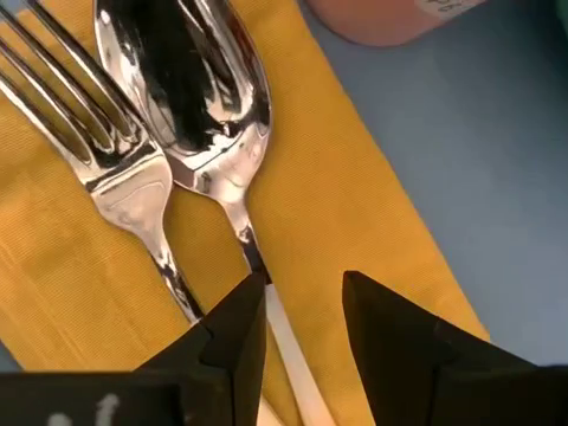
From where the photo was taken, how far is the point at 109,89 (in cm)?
10.4

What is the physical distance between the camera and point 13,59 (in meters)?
0.10

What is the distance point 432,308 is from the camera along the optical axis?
0.13 meters

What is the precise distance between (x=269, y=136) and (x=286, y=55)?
2.9cm

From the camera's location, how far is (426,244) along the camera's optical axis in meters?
0.13

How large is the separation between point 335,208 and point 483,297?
0.216 feet

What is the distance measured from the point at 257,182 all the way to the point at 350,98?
0.141 ft

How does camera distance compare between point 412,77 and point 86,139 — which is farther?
point 412,77

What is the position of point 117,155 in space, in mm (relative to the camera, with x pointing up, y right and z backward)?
(16, -47, -106)

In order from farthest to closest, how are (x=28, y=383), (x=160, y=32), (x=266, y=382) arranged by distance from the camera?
(x=266, y=382)
(x=160, y=32)
(x=28, y=383)

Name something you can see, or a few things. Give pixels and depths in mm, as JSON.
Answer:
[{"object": "fork", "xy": [109, 154], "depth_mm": 106}, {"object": "spoon", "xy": [193, 107], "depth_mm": 107}, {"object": "yellow napkin", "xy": [27, 260], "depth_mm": 108}]

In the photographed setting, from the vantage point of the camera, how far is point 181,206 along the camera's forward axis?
11.6 cm

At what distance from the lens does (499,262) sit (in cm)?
14.1

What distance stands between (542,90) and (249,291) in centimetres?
12.5

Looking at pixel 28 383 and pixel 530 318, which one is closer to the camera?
pixel 28 383

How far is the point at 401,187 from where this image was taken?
0.427 feet

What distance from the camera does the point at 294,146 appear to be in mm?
123

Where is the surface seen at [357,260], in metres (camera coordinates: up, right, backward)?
(-0.016, 0.024, -0.128)
